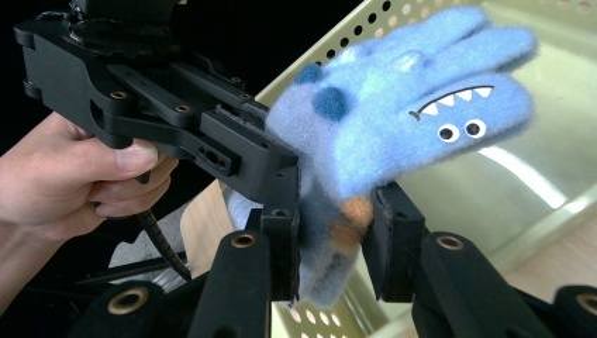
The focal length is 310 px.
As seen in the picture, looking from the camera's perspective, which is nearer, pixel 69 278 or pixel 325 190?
pixel 325 190

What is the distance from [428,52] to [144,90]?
110 millimetres

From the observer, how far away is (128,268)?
1.152 m

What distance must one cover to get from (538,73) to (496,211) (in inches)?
4.57

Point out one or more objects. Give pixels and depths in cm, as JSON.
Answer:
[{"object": "blue glove", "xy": [393, 120], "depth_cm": 10.1}]

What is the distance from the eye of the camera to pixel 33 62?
13.5 cm

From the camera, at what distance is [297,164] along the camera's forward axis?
12.0 cm

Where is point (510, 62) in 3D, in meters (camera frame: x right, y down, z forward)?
(0.069, -0.034, 0.099)

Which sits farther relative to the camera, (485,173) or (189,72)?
(485,173)

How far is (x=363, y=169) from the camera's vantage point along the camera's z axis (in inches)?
3.90

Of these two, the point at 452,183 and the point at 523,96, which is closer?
the point at 523,96

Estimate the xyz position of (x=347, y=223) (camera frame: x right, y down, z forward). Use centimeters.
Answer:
(1.6, 1.8, 10.2)

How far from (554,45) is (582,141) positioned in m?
0.087

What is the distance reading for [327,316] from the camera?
0.658 feet

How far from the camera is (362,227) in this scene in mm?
98

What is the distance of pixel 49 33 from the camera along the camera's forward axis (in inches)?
5.28

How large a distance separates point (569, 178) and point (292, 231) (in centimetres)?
21.2

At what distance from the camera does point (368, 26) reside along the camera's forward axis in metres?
0.266
